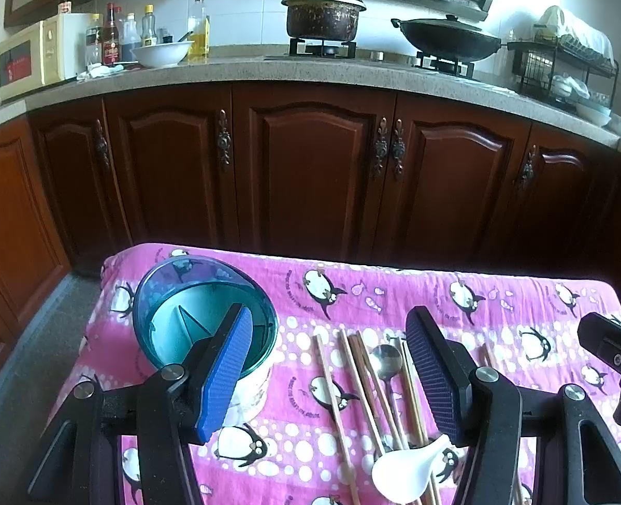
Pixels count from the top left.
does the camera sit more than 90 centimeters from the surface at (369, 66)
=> no
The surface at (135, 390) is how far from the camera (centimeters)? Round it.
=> Close to 8 centimeters.
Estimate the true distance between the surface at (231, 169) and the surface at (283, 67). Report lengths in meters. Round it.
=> Around 0.30 meters, point to point.
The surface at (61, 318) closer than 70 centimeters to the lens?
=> no
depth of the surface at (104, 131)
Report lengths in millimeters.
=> Estimated at 732 millimeters.
